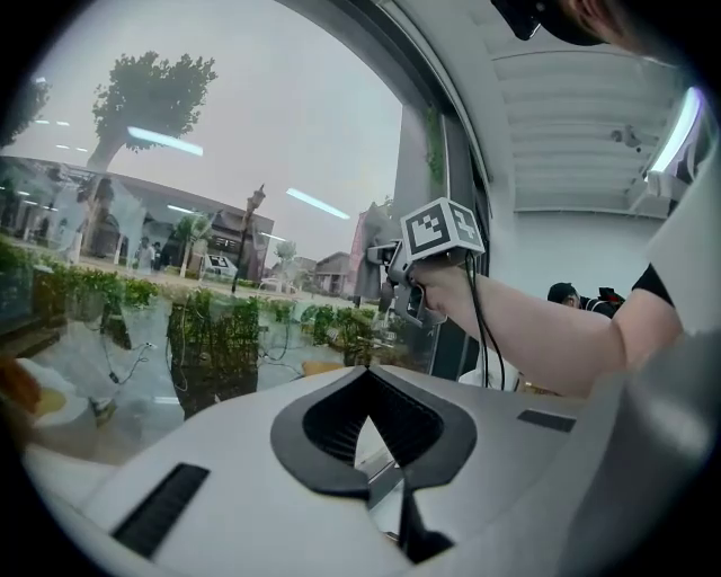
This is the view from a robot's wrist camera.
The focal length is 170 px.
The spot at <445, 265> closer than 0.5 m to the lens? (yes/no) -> Yes
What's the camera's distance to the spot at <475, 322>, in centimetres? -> 18.3 cm
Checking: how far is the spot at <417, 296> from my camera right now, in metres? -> 0.232 m
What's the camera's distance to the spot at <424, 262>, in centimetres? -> 21.1 cm
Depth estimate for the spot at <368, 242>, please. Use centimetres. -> 33.4 cm
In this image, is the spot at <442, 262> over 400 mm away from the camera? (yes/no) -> No
